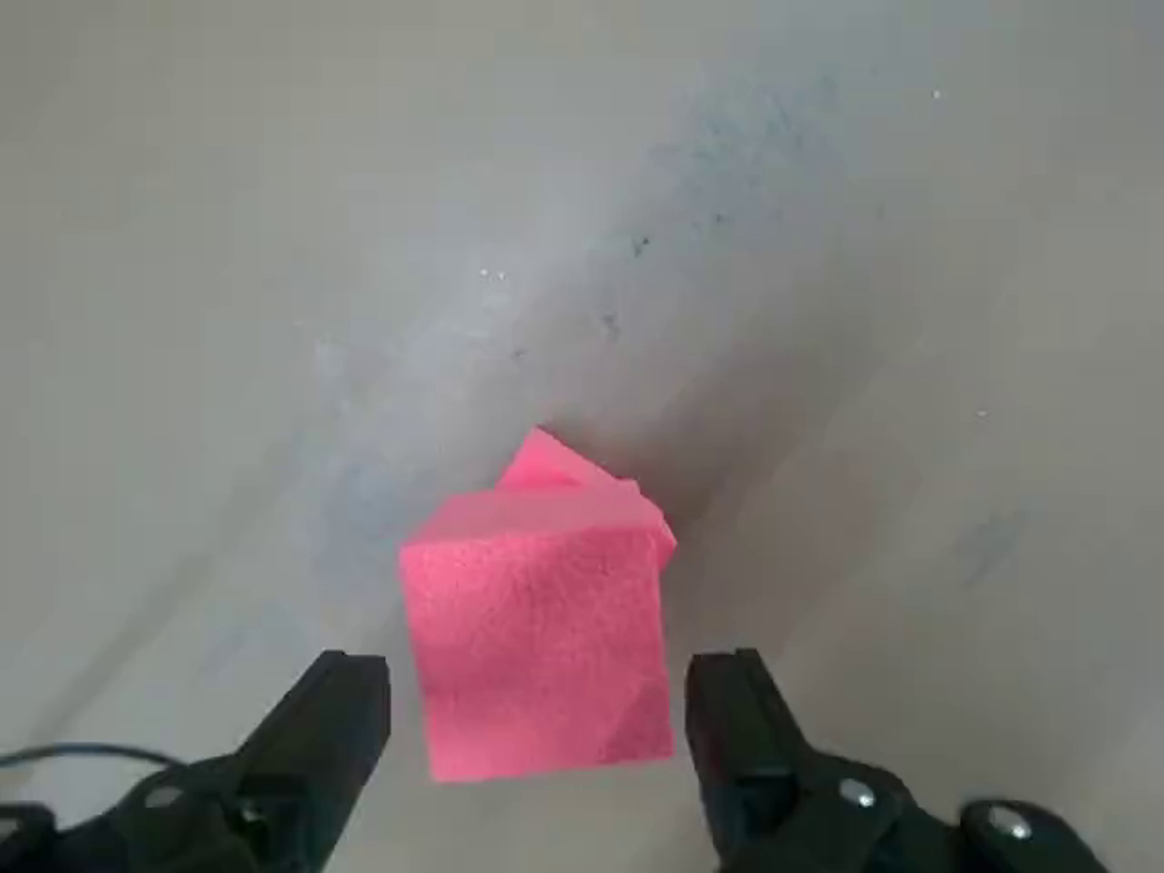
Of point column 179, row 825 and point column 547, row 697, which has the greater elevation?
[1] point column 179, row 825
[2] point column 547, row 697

1

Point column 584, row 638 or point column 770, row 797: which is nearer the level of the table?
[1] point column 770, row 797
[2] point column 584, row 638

2

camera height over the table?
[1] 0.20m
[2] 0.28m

2

